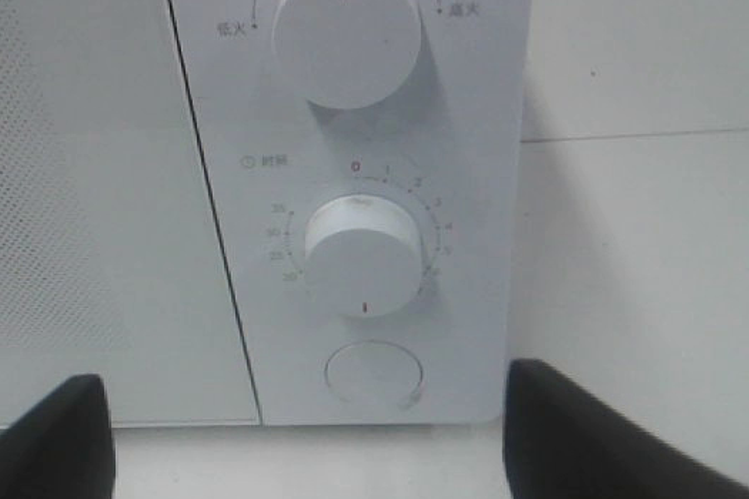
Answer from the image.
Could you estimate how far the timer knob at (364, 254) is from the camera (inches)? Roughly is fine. About 8 in.
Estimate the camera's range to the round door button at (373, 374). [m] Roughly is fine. About 0.26 m.
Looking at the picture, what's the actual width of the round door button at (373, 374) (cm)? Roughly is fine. About 4 cm.
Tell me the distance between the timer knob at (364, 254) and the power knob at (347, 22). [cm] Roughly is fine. About 7 cm.
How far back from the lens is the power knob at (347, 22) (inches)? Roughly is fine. About 7 in.
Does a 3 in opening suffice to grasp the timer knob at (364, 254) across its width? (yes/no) Yes.
